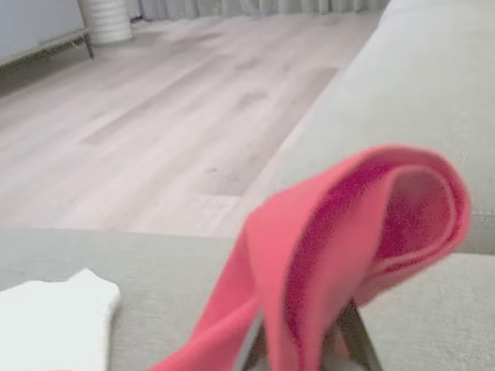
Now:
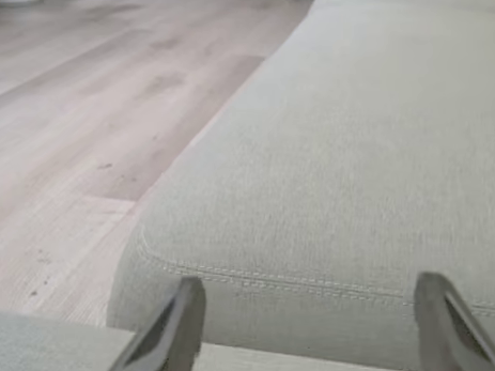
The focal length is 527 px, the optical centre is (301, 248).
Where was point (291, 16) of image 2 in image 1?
[360, 28]
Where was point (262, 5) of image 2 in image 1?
[331, 22]
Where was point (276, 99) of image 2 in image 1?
[365, 90]
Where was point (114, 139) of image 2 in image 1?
[215, 148]
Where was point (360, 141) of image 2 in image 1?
[438, 112]
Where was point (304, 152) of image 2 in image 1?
[393, 123]
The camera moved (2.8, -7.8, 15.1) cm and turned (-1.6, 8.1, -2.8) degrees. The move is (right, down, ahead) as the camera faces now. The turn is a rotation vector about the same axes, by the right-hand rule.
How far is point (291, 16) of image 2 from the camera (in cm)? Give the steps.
Match in image 1: (360, 28)
Lens distortion: small
Without the rotation = (360, 28) rotated by (1.6, -8.1, 2.8) degrees = (297, 14)
Disparity in x = 297 − 291 = 6 px, too small to triangulate
Estimated depth ≈ 274.4 cm
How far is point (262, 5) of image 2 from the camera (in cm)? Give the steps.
Match in image 1: (331, 22)
Lens distortion: small
Without the rotation = (331, 22) rotated by (1.6, -8.1, 2.8) degrees = (268, 4)
Disparity in x = 268 − 262 = 6 px, too small to triangulate
Estimated depth ≈ 297.3 cm
